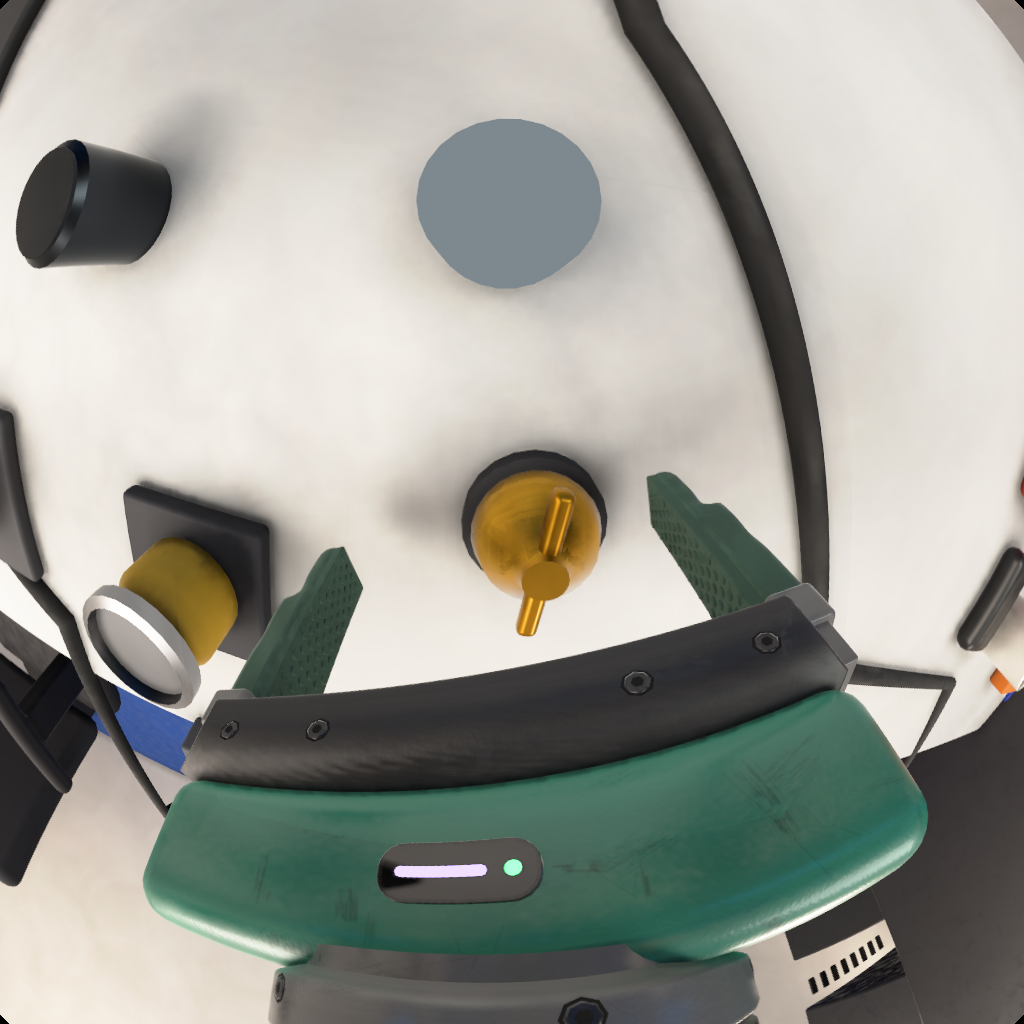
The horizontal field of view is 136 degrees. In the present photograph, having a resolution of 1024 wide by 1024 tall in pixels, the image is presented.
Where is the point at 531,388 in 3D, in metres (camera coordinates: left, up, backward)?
(-0.007, 0.047, -0.160)

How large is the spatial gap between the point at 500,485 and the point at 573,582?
0.147ft

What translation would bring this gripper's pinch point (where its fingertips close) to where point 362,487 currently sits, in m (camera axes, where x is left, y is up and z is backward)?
(0.057, 0.019, -0.022)

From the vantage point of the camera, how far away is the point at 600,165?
122 millimetres

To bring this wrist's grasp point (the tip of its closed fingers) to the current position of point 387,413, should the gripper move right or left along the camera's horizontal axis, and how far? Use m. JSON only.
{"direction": "left", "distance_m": 0.043}

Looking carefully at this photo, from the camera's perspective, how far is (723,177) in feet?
0.374

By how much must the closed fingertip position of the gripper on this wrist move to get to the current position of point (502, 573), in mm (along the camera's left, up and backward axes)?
(-2, -13, -1)

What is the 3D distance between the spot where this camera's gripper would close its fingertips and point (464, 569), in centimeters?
4.8

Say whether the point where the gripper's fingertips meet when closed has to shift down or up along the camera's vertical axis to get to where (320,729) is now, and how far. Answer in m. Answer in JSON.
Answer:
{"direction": "down", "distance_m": 0.026}

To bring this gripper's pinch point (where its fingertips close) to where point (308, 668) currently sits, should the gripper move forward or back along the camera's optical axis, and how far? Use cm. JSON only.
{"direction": "back", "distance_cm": 4.5}

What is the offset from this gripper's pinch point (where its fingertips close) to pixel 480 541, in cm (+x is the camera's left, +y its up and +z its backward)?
(0.6, -0.2, -0.2)

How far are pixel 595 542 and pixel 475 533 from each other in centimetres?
4.4

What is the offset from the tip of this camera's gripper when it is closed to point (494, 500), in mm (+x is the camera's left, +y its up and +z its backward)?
(1, 13, -4)

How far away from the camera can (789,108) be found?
0.334 feet

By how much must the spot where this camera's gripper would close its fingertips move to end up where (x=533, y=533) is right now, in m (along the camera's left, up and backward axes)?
(-0.013, 0.001, 0.007)

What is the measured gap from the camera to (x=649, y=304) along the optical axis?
0.147m

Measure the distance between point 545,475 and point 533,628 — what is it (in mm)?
56

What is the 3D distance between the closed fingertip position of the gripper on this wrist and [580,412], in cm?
5.9

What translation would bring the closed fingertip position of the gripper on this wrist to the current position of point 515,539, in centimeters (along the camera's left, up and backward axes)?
(-0.7, -0.1, 0.6)

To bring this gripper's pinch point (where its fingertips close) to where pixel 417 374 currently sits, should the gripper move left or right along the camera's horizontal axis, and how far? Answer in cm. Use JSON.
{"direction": "left", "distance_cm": 3.0}
